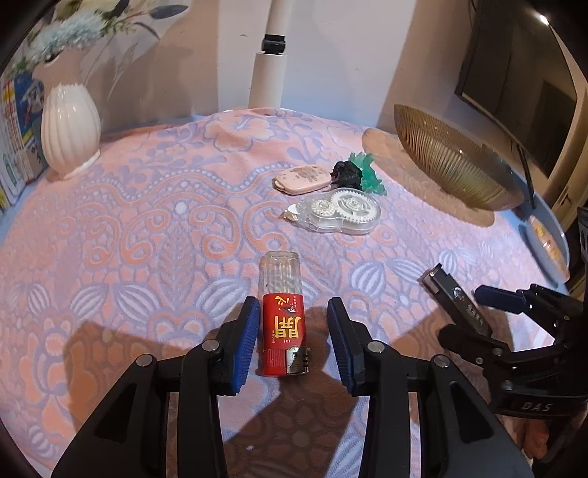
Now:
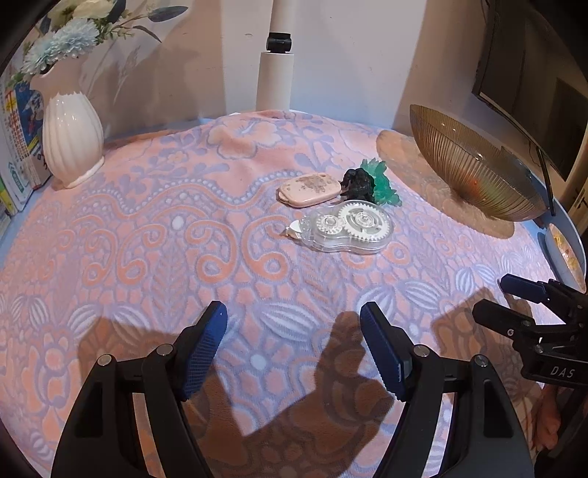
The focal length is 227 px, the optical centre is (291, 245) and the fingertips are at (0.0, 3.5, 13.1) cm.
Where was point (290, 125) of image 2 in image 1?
[282, 122]
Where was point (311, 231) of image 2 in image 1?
[307, 213]
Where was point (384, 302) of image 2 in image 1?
[376, 276]
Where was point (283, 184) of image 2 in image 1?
[278, 173]
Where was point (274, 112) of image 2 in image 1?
[267, 110]
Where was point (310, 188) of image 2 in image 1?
[304, 177]
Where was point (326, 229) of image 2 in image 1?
[321, 212]
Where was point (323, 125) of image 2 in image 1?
[313, 123]
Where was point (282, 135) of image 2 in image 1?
[275, 130]
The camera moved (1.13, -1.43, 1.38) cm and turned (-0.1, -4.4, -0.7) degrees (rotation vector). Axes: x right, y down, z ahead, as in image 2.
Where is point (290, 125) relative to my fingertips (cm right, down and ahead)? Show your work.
Match in image 1: (282, 122)
Lens distortion: too large to triangulate
Depth ≈ 25.4 cm
Right of the camera ≈ -0.1 cm
Down from the camera ≈ -14.9 cm
From the fingertips = (right, down, depth) − fingertips = (-0.1, -14.9, 25.4) − (0.0, 3.5, 13.1) = (-0.1, -18.4, 12.3) cm
Is that point where the fingertips would close? no
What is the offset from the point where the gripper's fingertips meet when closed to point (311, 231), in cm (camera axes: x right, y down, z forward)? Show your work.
Match in image 1: (307, 213)
Lens distortion: small
Corrected for the turn = (307, 213) rotated by (0.1, 4.4, 0.7) degrees = (325, 213)
Shift in y = 213 − 231 = -18 px
Pixels from centre = 213 − 245 = -32 px
Depth = (focal length × move down − pixels from centre × move ahead) / shift = (227 × (-1.43) − (-32) × 1.38) / (-18) = (-324.61 − (-44.16)) / (-18) = -280.45 / (-18) = 15.6 cm
Right of the camera = (x − centre x) × depth / focal length = (311 − 291) × 15.6 / 227 = 1.4 cm
Down from the camera = (y − centre y) × depth / focal length = (231 − 245) × 15.6 / 227 = -1.0 cm
From the fingertips = (right, down, depth) − fingertips = (1.4, -1.0, 15.6) − (0.0, 3.5, 13.1) = (1.4, -4.5, 2.5) cm
Is that point where the fingertips would close? no
